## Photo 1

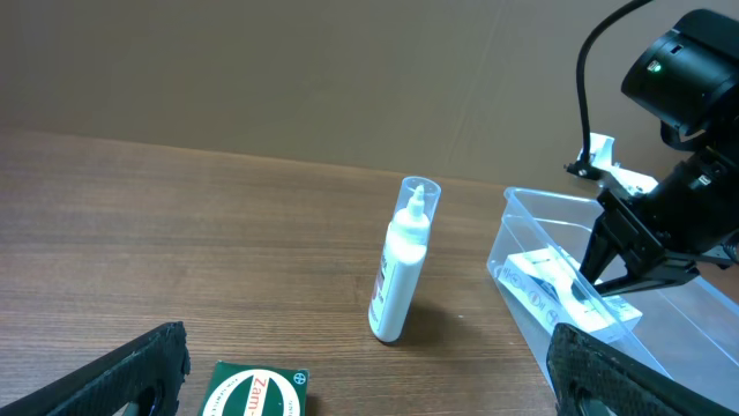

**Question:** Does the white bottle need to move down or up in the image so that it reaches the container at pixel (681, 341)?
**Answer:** Down

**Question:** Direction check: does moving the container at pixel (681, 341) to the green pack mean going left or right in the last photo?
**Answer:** Left

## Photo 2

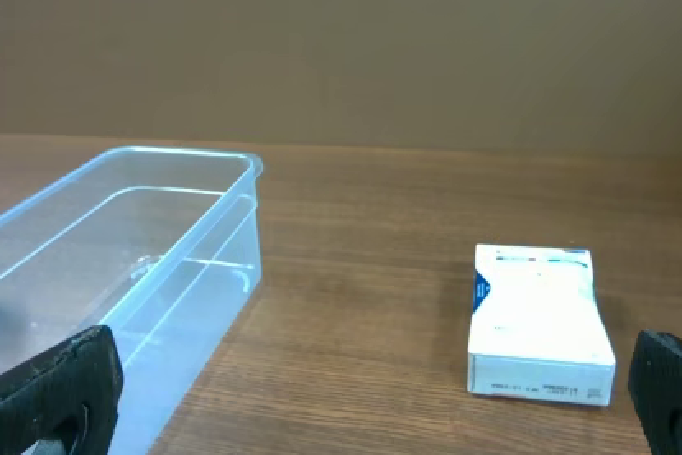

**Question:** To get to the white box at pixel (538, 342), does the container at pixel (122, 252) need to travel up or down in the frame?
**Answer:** Down

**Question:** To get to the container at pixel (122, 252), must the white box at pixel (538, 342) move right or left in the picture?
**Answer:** Left

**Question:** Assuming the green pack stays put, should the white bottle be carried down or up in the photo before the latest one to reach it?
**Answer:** Down

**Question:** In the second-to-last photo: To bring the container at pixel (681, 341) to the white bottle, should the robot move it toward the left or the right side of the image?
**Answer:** Left

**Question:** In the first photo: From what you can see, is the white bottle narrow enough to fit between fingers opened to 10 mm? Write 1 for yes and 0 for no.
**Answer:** 0

